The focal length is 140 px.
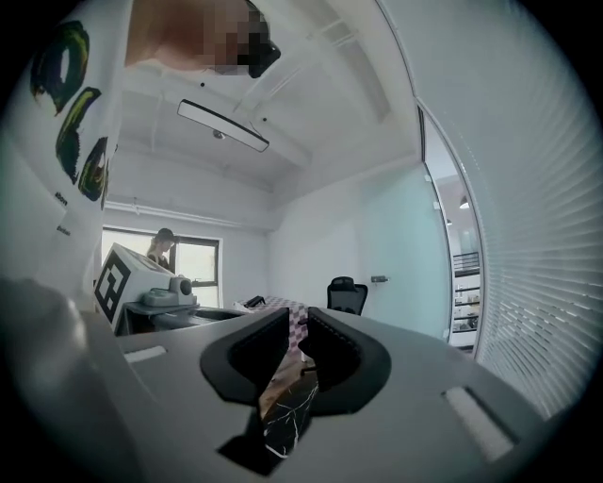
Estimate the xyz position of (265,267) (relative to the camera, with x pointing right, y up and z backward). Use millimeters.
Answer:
(-886, -738, -3366)

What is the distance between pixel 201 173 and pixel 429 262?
12.583 feet

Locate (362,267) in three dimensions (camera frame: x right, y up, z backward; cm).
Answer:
(83.3, -40.7, -180.2)

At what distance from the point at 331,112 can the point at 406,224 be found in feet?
6.957

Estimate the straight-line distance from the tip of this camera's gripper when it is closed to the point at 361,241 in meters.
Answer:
1.952

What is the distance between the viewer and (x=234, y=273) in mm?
2798

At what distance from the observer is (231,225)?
8.909 ft

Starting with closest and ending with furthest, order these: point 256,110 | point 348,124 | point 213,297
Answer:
1. point 256,110
2. point 348,124
3. point 213,297

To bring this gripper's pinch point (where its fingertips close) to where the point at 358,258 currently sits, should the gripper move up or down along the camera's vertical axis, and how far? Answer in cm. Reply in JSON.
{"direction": "down", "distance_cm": 23.2}

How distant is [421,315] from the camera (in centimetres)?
119.4

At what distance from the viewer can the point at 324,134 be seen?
230.7 centimetres

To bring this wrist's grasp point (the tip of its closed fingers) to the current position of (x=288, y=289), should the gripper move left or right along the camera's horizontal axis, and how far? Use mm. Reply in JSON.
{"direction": "left", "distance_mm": 237}

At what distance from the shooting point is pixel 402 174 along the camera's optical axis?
1.568m

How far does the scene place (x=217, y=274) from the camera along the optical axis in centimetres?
269.3

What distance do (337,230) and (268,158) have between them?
2026mm

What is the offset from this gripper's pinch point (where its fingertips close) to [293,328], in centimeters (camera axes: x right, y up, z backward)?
(-8.2, -101.9, -137.4)

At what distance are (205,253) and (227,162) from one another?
6.371ft

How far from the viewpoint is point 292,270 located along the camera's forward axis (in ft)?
8.794

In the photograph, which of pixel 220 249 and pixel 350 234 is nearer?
pixel 350 234

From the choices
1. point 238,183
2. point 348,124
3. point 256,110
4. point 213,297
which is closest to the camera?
point 256,110

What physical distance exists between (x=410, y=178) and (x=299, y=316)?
2265mm

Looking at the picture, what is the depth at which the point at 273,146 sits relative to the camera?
2112mm

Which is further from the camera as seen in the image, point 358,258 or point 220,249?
point 220,249

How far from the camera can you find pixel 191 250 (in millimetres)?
2396

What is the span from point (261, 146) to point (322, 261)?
6.510 feet

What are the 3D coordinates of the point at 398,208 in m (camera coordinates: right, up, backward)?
(1.246, 0.367, -1.579)

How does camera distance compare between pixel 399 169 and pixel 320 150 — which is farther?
pixel 320 150
